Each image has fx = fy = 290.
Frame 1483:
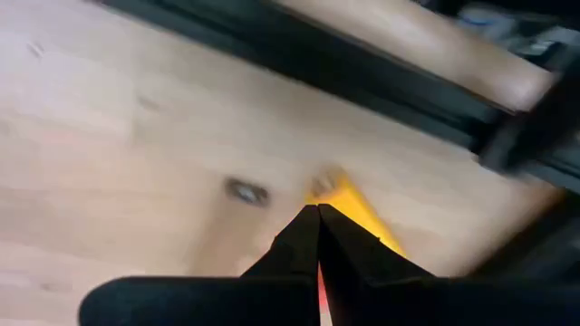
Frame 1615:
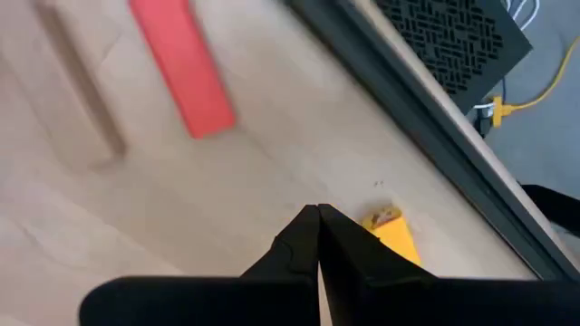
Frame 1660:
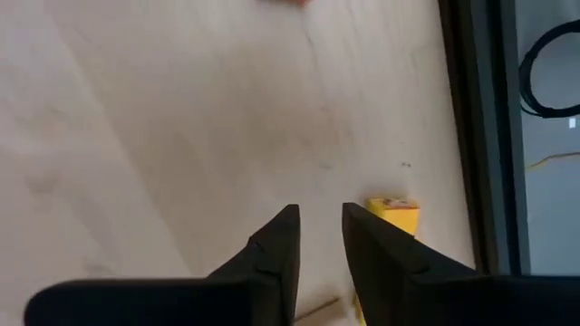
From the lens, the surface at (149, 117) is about 12.6 cm away.
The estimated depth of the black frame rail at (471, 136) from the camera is 14.6 cm.
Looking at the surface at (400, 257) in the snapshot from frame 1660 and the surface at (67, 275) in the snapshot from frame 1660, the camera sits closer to the surface at (400, 257) in the snapshot from frame 1660.
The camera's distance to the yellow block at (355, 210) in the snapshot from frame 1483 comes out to 15.0 cm.
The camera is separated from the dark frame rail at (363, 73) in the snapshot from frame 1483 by 10.0 cm.
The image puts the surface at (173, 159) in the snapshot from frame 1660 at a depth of 13.3 cm.
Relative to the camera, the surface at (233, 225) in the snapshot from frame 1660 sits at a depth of 14.7 cm.
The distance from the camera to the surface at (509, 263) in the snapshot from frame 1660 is 16.3 cm.
